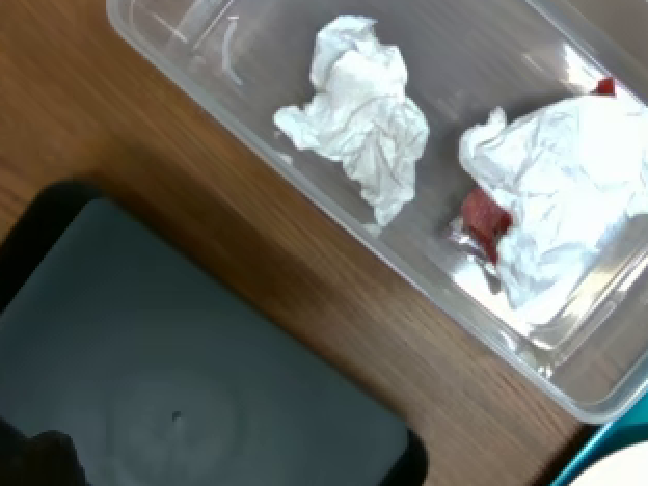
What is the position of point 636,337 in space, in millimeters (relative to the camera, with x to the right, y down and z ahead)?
(197, 60, 405)

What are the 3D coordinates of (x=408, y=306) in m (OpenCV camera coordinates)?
(0.053, 0.039, 0.418)

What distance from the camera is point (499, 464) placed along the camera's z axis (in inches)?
16.38

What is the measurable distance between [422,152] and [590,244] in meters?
0.116

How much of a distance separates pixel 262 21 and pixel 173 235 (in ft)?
0.464

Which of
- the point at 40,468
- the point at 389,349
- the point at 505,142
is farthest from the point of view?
the point at 389,349

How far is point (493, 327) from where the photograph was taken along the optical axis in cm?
41.2

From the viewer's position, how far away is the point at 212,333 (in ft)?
1.396

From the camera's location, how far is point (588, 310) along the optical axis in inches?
16.02

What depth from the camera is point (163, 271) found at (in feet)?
1.400

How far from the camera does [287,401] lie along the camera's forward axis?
0.423 meters

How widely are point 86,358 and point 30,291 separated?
2.07 inches

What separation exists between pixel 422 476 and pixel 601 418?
0.130m

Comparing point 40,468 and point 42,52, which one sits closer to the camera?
point 40,468

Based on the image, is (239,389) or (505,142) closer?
(505,142)

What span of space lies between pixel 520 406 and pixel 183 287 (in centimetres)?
22.1

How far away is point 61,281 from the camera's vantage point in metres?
0.432

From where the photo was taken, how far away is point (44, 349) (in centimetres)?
43.5

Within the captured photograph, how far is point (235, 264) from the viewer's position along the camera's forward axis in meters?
0.425

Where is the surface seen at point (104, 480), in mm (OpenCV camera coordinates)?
(-133, 146, 435)

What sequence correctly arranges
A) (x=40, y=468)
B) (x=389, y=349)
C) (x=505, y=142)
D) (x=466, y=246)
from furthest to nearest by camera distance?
(x=389, y=349) → (x=466, y=246) → (x=505, y=142) → (x=40, y=468)

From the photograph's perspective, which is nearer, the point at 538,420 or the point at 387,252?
the point at 387,252

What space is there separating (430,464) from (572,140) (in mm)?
217
